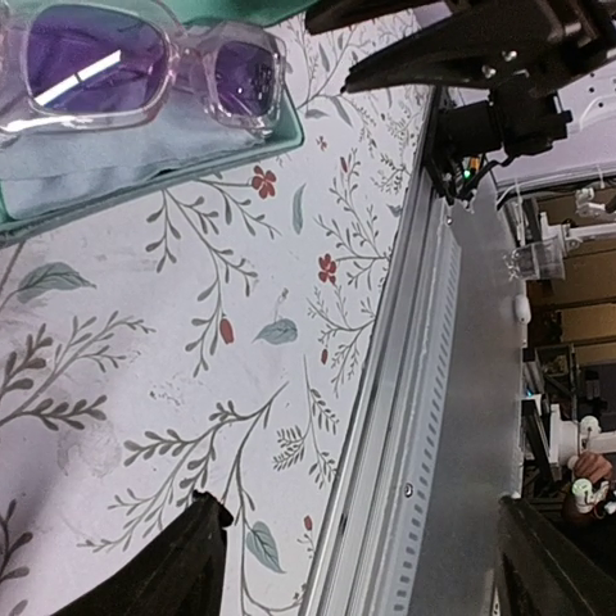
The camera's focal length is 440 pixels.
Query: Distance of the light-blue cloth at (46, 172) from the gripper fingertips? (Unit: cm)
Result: 13.2 cm.
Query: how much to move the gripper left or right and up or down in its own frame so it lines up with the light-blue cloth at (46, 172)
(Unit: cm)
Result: 9.5 cm to the left, then 7.7 cm up.
